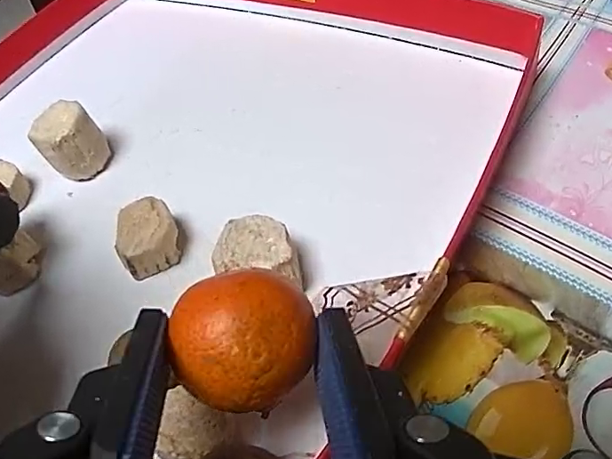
Placing cropped thumbnails of the pale cut chunk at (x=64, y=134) and the orange at (x=242, y=331) side by side in their original left-to-right order, which would be at the left end, the pale cut chunk or the orange at (x=242, y=331)? The pale cut chunk.
By the rule that equal-sized things look smaller with distance, which of two equal-sized objects at these positions would seem smallest, the orange at (x=242, y=331) or the pale cut chunk? The pale cut chunk.
If a divider is placed between the pale cut chunk and the orange at (x=242, y=331), on which side of it in the image does the pale cut chunk end up, right or left? Left.
Plotting raw top-origin pixel (x, y) centers on a standard y-up chart, which point sits nearer the chart's top, the pale cut chunk or the orange at (x=242, y=331)? The orange.
Suppose both were swapped for identical balls at the same spots. Which ball would appear larger, the orange at (x=242, y=331) or the pale cut chunk? The orange.
